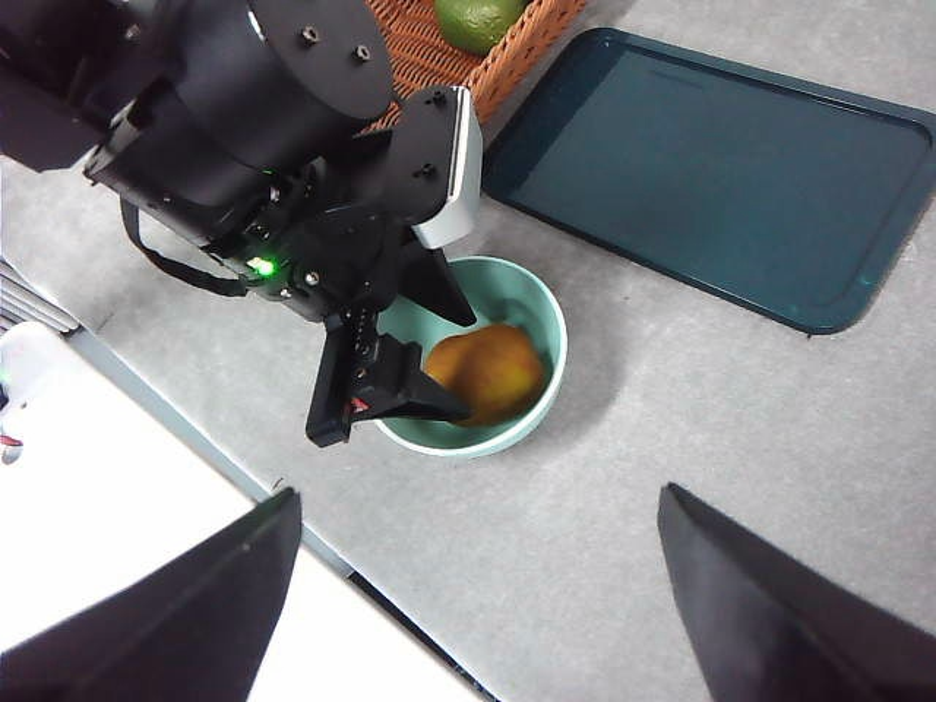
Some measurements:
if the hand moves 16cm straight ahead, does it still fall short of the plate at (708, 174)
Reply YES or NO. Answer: YES
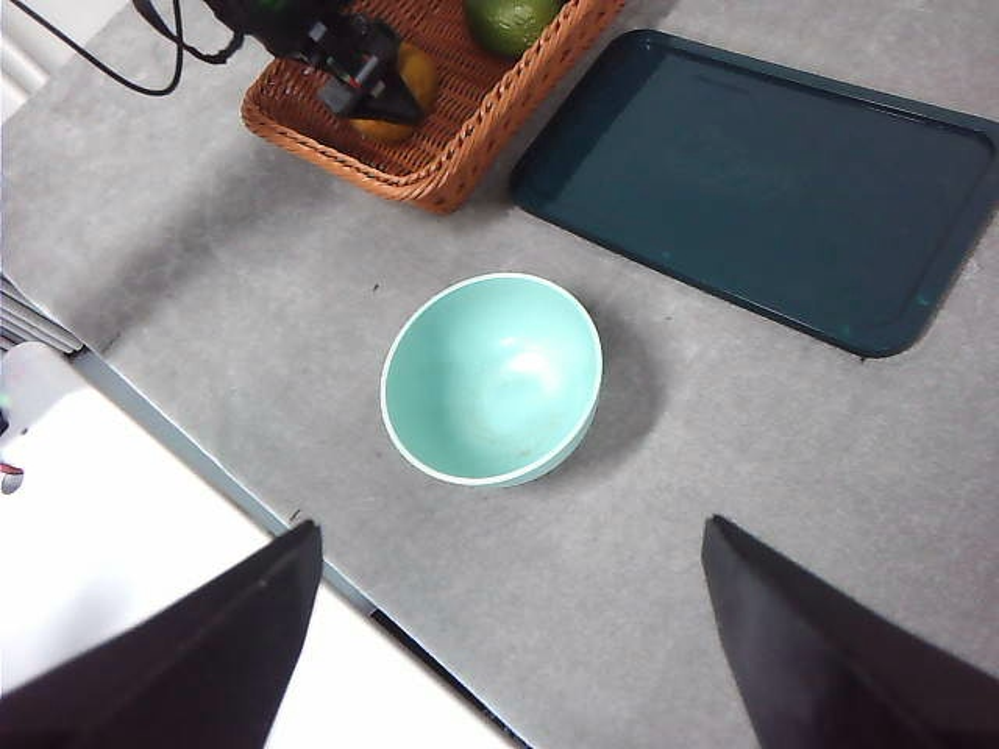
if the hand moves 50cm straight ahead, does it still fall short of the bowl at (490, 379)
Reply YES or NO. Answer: NO
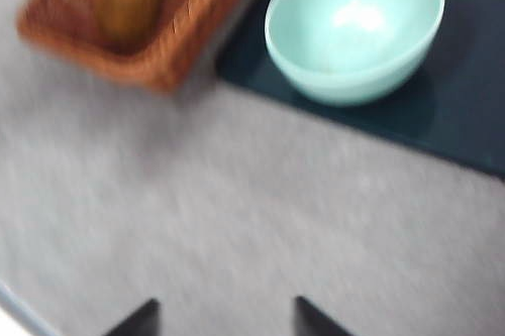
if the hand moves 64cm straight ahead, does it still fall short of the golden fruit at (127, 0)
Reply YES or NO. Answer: NO
